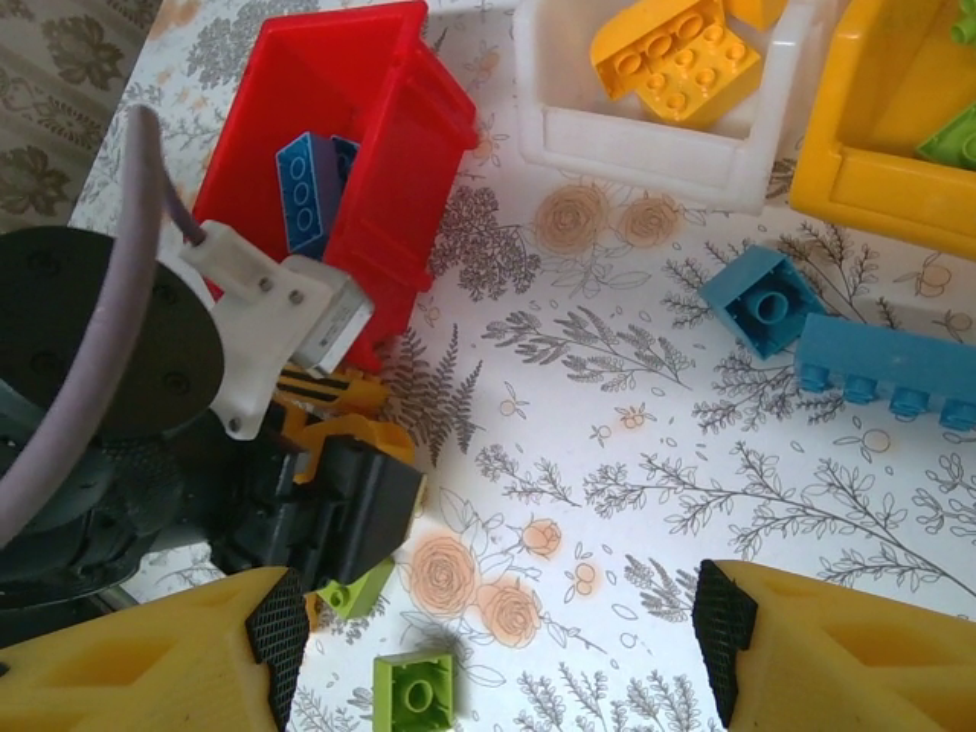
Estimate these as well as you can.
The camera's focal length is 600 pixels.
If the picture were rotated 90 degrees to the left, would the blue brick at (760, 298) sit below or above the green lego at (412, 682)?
Above.
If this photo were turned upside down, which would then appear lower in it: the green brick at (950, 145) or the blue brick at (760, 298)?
The green brick.
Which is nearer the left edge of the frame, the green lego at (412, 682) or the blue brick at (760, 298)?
The green lego.
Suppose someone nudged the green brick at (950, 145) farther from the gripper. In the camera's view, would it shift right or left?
Right.
